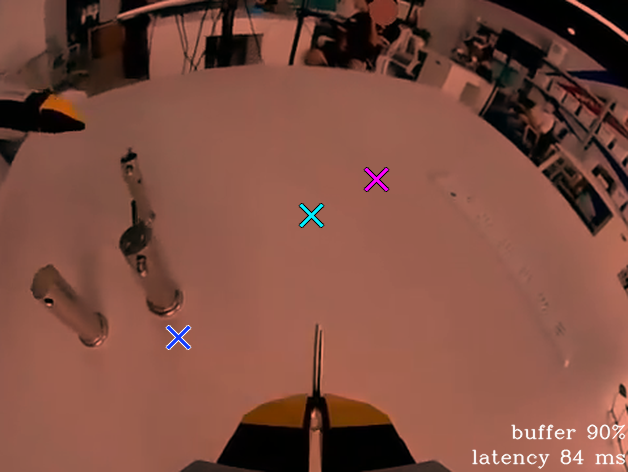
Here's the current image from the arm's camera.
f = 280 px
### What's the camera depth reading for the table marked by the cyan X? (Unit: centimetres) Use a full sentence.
The estimated depth of the table marked by the cyan X from the camera is 24.1 cm.

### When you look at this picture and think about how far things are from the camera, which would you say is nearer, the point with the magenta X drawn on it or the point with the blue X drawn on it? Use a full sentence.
The nearer to the camera, of the point with the magenta X drawn on it and the point with the blue X drawn on it, is the point with the blue X drawn on it.

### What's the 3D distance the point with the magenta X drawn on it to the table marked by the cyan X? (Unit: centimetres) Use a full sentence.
The distance from the point with the magenta X drawn on it to the table marked by the cyan X is 10.7 cm.

